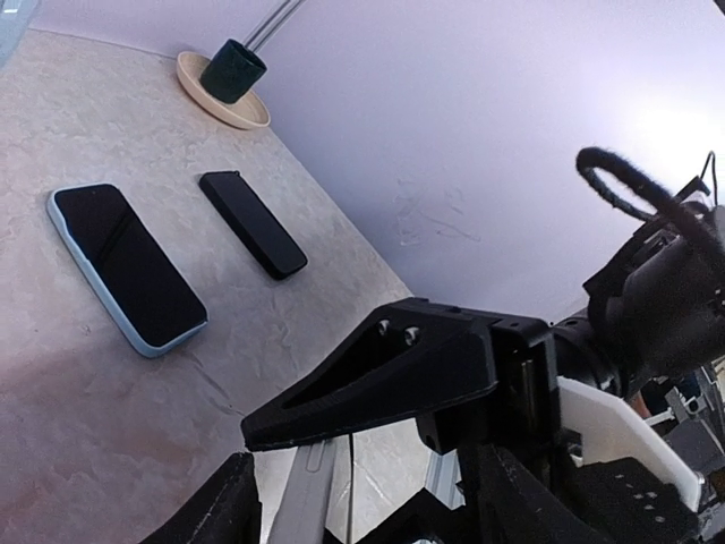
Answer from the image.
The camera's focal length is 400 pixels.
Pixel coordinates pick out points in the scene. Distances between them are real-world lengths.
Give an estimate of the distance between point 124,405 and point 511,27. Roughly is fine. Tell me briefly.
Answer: Going straight from point 124,405 to point 511,27 covers 80 cm.
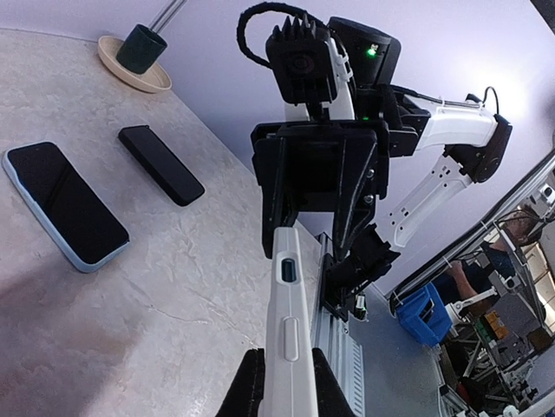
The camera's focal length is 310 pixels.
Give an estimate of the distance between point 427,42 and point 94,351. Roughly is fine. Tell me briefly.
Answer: Going straight from point 427,42 to point 94,351 covers 84 cm.
